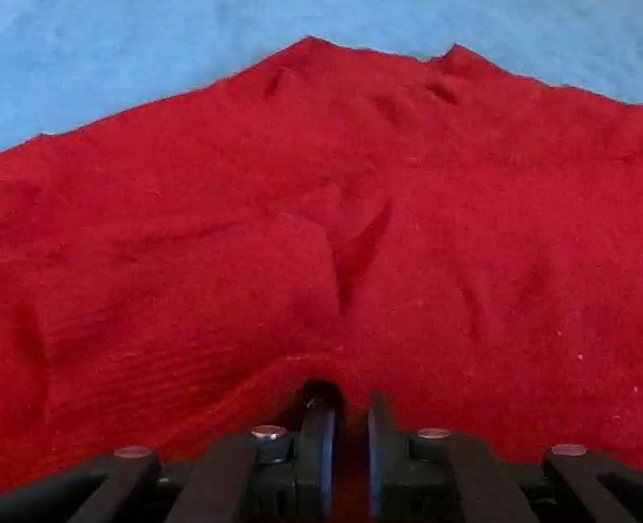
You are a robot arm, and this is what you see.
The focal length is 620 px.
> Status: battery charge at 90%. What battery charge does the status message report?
90%
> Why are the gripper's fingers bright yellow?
They are not yellow; they are black.
> Estimate the depth separation of pixel (374, 21) relative to the red sweater at pixel (524, 255).
144 millimeters.
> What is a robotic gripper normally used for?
Grasping and moving objects.
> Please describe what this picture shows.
A black two-fingered gripper is positioned over a wrinkled red piece of fabric lying on a light blue surface.
> distance from camera to pixel (120, 322)?
185 millimeters.
> How far does pixel (60, 41) lie from the point of view of this shot?
329 millimeters.
